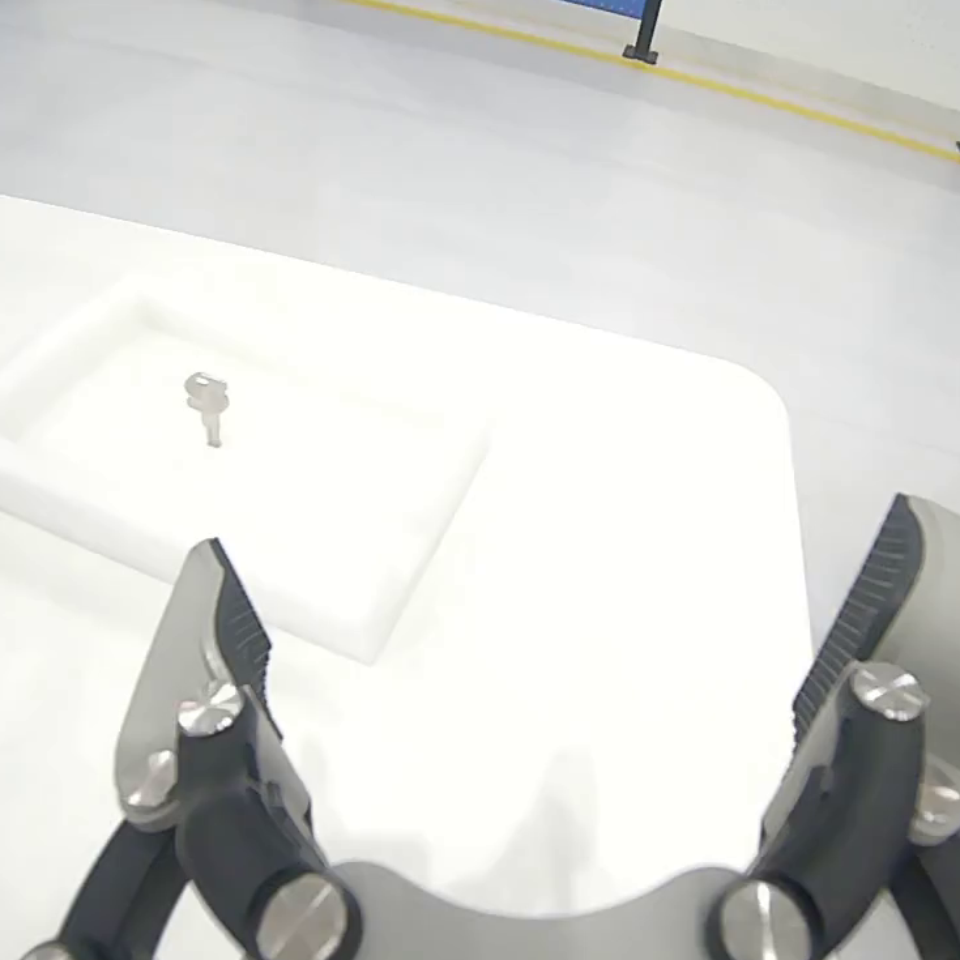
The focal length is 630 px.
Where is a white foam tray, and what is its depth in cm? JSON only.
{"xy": [335, 482], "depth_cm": 35.2}
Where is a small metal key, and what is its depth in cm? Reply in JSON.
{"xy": [208, 396], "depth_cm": 34.5}
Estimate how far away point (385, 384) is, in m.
0.399
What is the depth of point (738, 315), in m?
1.724
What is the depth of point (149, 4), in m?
2.363
